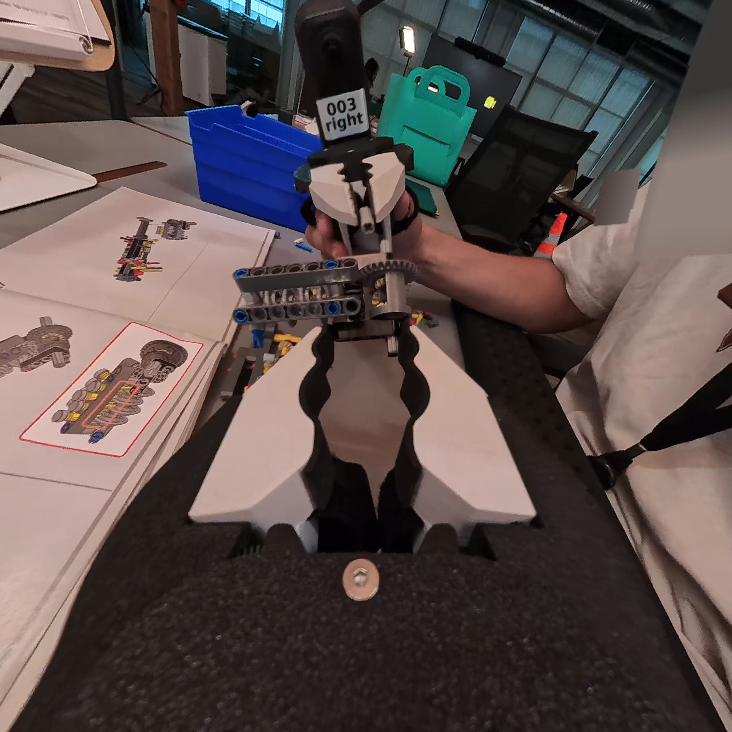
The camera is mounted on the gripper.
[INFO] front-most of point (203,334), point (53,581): point (53,581)
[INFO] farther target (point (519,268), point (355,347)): point (519,268)
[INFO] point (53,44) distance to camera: 10.7 inches
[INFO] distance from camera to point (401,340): 5.1 inches
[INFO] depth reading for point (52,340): 7.7 inches
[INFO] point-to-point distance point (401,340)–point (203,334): 7.8 inches
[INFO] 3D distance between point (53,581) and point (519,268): 18.3 inches
